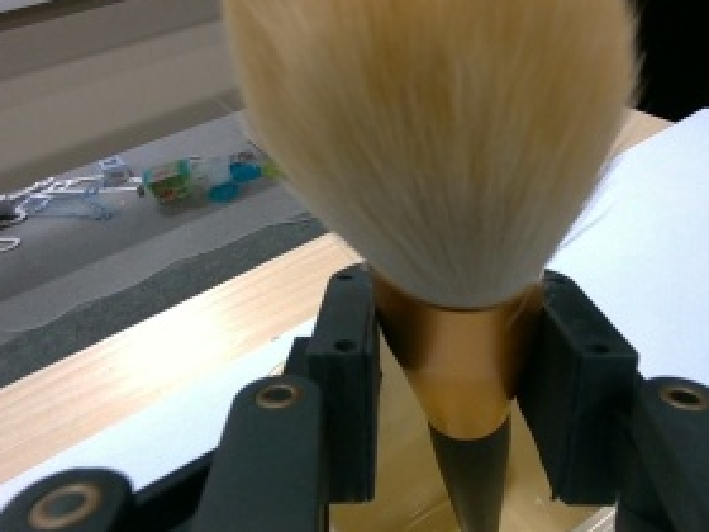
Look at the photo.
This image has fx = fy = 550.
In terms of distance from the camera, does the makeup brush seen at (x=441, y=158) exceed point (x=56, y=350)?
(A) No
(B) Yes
(A)

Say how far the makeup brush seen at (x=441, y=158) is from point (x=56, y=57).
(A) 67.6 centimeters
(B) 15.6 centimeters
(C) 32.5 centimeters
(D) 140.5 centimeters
(D)

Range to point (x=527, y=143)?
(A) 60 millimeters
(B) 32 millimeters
(A)

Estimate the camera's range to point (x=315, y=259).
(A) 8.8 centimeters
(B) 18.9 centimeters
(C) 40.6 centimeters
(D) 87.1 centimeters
(C)

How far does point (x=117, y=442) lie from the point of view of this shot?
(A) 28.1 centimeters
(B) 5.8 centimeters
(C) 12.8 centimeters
(A)

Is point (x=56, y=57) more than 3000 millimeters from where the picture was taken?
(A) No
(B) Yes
(A)

